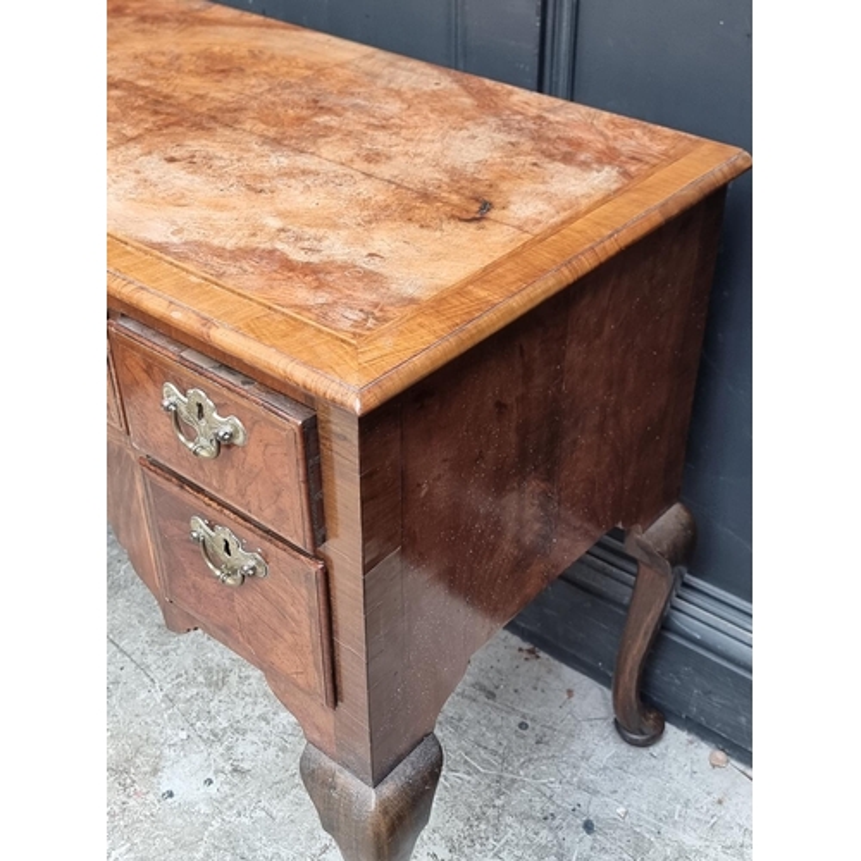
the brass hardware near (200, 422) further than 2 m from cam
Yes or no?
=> no
